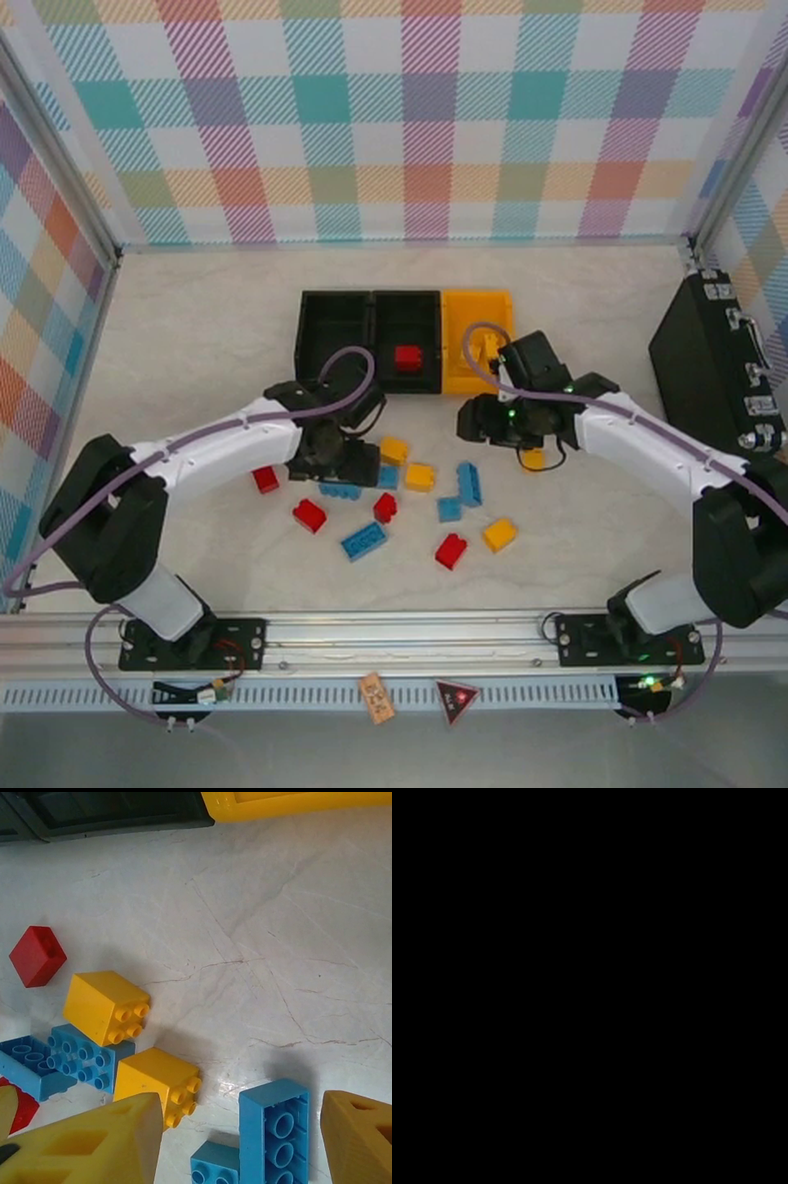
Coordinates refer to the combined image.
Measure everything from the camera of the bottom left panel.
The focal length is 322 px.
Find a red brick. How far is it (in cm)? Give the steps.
Location: (38, 956)
Edges: (24, 932), (50, 980)
Apparent size = √((50 - 24)² + (980 - 932)²) = 55 px
Actual size ≈ 4.0 cm
Depth = focal length × actual size / apparent size = 322 × 4.0 / 55 = 23.4 cm
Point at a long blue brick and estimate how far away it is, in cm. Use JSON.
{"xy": [274, 1127], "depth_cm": 15.4}
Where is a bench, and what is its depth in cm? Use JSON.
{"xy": [370, 939], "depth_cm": 15.3}
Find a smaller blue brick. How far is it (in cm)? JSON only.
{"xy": [216, 1164], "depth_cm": 18.4}
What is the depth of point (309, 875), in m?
0.16
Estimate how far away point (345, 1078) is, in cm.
16.5
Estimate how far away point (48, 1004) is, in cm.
26.2
